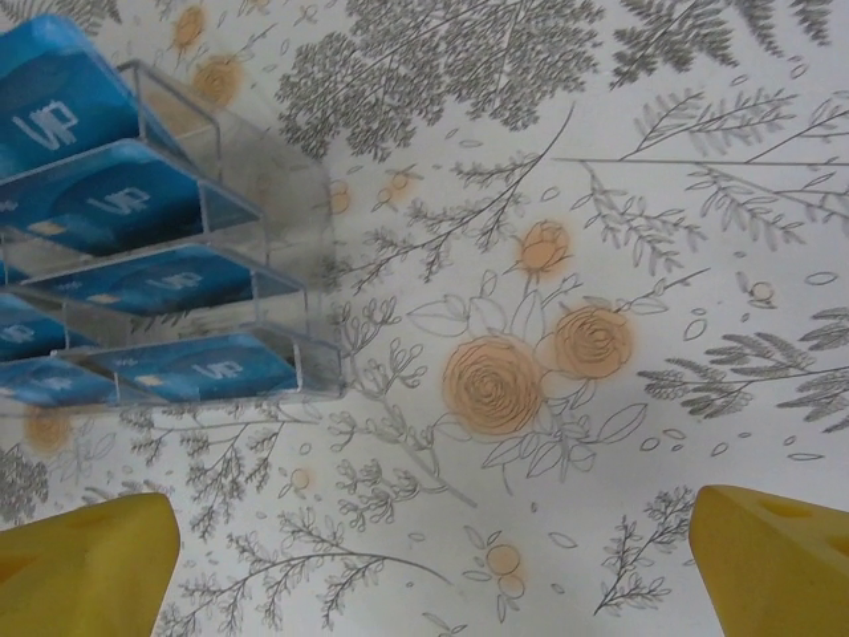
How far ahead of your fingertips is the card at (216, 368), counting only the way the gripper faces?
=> approximately 4.4in
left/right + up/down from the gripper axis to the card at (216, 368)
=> left: 3.4in and down: 1.4in
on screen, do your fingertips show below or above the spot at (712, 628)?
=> above
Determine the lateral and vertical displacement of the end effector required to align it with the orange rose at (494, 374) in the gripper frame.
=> right: 1.0in and down: 1.3in
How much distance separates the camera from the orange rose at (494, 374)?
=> approximately 7.9in
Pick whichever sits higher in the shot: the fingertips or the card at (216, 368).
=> the card at (216, 368)
